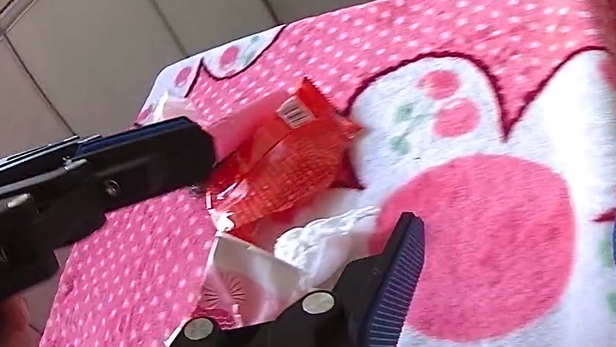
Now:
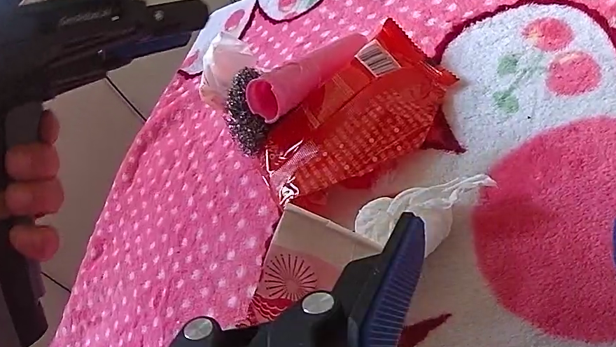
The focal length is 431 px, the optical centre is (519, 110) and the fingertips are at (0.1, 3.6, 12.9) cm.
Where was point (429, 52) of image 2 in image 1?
[341, 104]
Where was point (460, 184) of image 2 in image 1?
[356, 214]
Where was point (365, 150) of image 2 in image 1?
[284, 190]
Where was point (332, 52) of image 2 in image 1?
[263, 106]
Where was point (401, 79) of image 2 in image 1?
[314, 129]
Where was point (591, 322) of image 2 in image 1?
[460, 325]
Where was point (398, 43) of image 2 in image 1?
[313, 98]
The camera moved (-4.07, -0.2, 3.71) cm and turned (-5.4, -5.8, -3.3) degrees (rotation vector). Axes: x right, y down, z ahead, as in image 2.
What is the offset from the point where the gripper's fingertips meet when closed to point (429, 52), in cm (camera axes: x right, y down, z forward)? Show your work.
In image 1: (341, 104)
Lens distortion: too large to triangulate
Estimated depth ≈ 27.3 cm
Right of the camera ≈ -5.8 cm
Down from the camera ≈ -3.8 cm
Offset = (right, down, depth) - fingertips = (-5.8, -3.8, 27.3) - (0.1, 3.6, 12.9) = (-5.9, -7.4, 14.4) cm
Is that point where the fingertips would close? no
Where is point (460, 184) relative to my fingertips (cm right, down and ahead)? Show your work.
In image 1: (356, 214)
Lens distortion: too large to triangulate
Estimated depth ≈ 18.4 cm
Right of the camera = (x - centre x) * depth / focal length = (460 - 519) * 18.4 / 431 = -2.5 cm
Down from the camera = (y - centre y) * depth / focal length = (184 - 110) * 18.4 / 431 = 3.2 cm
Offset = (right, down, depth) - fingertips = (-2.5, 3.2, 18.4) - (0.1, 3.6, 12.9) = (-2.6, -0.4, 5.5) cm
Is that point where the fingertips would close? no
